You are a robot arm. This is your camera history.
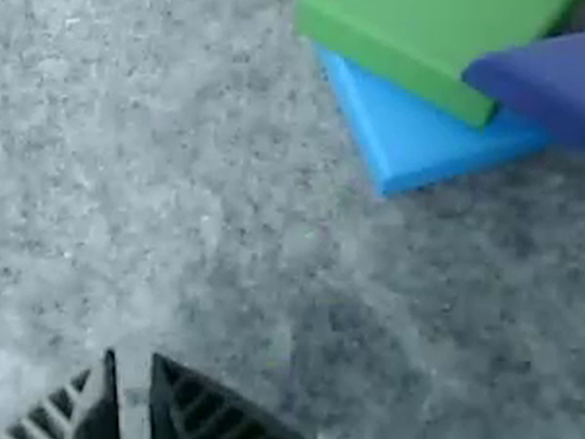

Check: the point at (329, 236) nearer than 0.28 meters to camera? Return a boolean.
true
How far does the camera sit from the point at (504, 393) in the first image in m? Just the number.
0.139
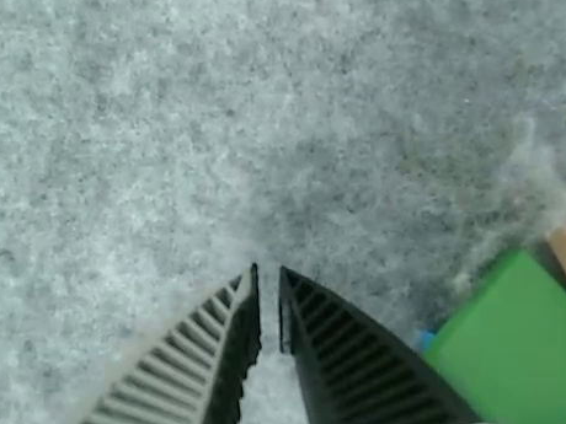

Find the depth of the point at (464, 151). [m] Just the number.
0.127
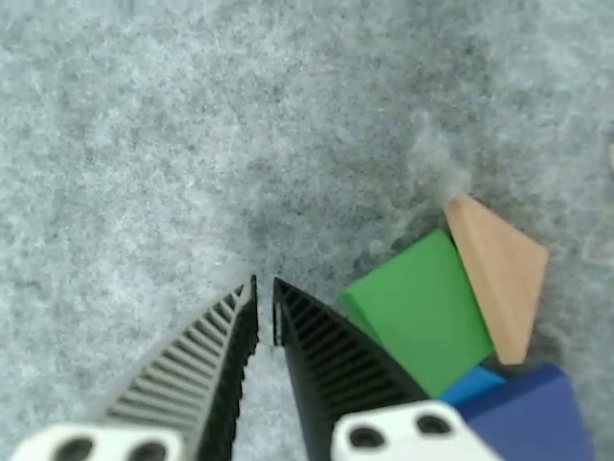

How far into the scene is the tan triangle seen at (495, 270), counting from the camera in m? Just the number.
0.109
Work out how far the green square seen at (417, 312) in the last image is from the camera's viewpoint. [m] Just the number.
0.111
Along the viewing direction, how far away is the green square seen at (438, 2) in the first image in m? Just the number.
0.139
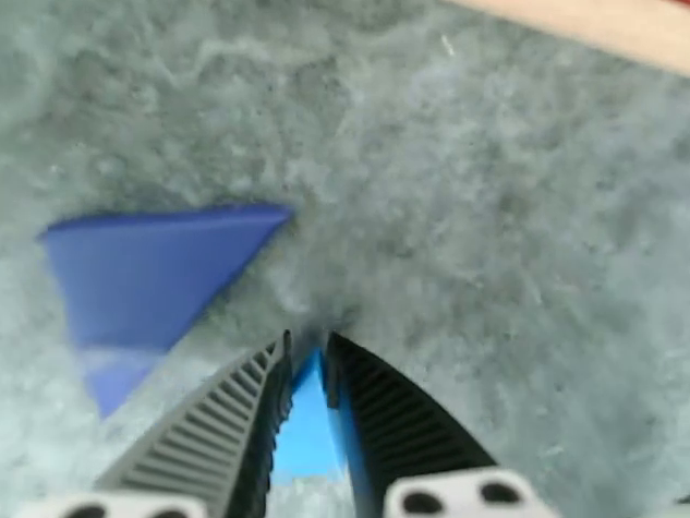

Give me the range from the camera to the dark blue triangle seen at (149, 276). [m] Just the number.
0.101
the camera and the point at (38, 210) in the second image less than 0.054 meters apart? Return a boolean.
false
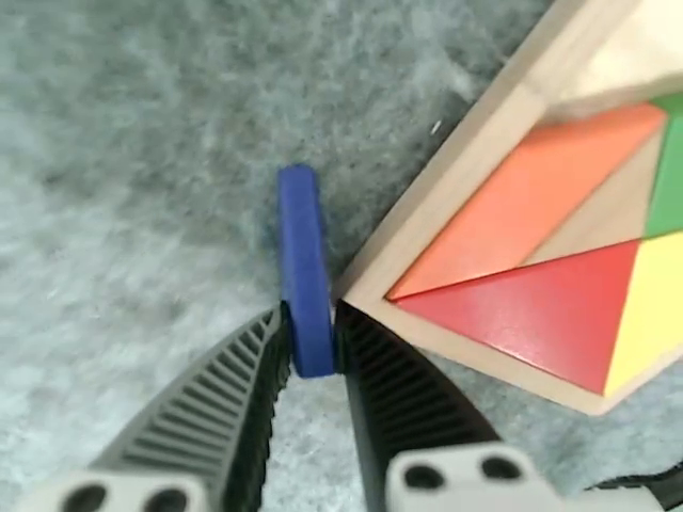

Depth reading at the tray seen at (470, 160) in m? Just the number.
0.103
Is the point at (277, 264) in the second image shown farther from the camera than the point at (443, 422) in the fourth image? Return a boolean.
true
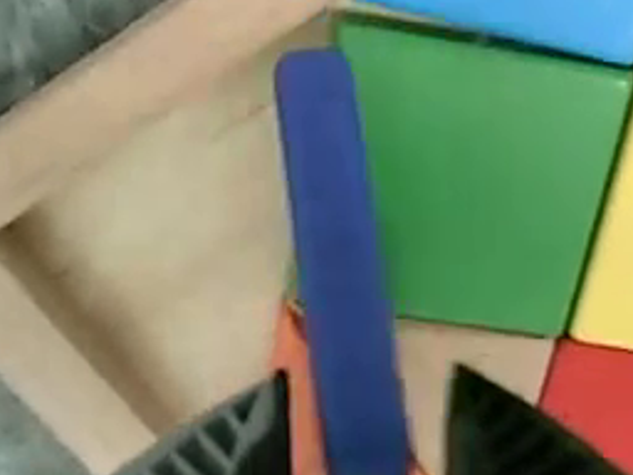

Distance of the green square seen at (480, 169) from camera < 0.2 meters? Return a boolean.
true
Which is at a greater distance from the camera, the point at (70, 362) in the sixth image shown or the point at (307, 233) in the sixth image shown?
point at (70, 362) in the sixth image shown
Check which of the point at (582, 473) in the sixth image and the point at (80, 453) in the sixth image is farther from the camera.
point at (80, 453) in the sixth image
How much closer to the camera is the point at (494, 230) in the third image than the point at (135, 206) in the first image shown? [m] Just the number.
0.036
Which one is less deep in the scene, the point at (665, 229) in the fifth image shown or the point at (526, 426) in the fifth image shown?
point at (665, 229) in the fifth image shown
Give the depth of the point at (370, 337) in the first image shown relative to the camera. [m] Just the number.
0.141
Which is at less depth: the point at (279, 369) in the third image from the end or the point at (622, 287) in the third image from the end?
point at (279, 369) in the third image from the end
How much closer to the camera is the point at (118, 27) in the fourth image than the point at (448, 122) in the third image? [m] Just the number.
0.037
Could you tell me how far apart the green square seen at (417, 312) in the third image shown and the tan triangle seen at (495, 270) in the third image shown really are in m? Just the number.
0.022
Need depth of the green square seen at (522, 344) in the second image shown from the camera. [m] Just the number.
0.117
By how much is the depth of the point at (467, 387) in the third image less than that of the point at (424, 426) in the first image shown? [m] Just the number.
0.020
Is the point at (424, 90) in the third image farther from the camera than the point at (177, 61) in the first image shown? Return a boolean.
false
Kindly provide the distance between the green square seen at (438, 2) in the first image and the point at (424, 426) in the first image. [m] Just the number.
0.065
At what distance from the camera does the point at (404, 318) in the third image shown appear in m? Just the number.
0.110
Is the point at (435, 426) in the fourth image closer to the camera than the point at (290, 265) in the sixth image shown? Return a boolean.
true
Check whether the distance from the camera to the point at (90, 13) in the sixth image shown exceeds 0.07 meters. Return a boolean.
true
